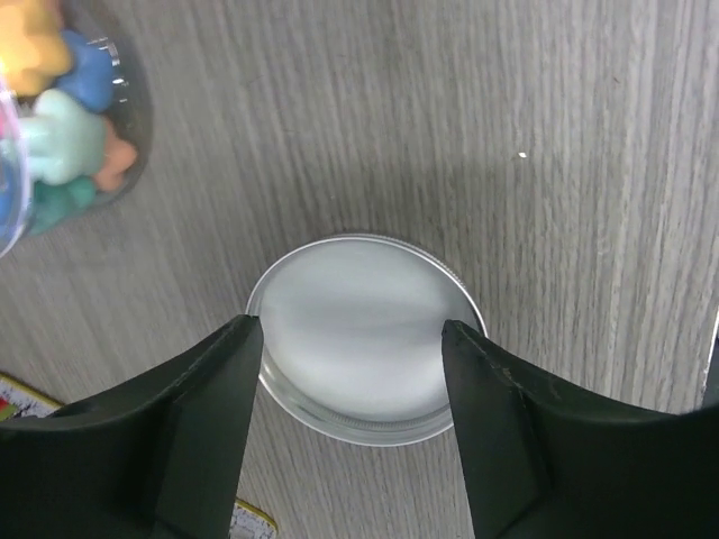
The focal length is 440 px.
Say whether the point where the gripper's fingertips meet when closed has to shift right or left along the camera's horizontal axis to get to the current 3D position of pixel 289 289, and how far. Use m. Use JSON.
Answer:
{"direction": "left", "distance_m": 0.022}

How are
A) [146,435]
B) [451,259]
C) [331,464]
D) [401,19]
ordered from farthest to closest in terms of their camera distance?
[331,464] → [451,259] → [401,19] → [146,435]

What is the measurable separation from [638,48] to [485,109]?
39mm

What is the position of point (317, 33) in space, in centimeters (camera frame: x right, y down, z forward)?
(-1.2, -6.6, 12.2)

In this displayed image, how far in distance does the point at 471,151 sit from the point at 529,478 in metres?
0.09

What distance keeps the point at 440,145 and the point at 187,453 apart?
0.333 ft

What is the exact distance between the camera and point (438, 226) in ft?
0.46

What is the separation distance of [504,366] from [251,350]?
0.247 feet

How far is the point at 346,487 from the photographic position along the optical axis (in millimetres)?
200

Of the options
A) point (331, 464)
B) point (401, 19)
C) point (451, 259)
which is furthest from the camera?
point (331, 464)

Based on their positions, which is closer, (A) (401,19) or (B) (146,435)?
(B) (146,435)

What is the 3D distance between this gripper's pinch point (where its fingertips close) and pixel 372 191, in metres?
0.04

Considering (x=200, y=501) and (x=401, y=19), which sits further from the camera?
(x=401, y=19)

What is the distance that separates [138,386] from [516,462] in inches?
2.90

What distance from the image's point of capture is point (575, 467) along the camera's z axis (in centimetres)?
6.1

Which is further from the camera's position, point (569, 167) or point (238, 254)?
point (238, 254)

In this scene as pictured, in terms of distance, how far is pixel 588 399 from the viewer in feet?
0.26

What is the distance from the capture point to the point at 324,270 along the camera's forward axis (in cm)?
15.0

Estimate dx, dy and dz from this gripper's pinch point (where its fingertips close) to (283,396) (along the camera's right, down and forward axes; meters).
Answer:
(-0.028, 0.032, 0.028)

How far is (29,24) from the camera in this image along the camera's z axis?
0.11m

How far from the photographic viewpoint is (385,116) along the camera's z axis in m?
0.13

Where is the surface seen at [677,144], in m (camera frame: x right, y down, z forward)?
(0.084, -0.034, 0.116)

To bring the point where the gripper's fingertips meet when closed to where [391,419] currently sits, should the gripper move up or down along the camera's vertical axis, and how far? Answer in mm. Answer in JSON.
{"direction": "down", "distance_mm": 41}

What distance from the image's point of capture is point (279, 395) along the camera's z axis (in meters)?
0.18

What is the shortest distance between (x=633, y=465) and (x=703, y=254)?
105mm

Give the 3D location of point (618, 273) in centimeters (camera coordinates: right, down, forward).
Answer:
(7.9, 0.0, 13.4)

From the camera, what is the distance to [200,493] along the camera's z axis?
0.09 meters
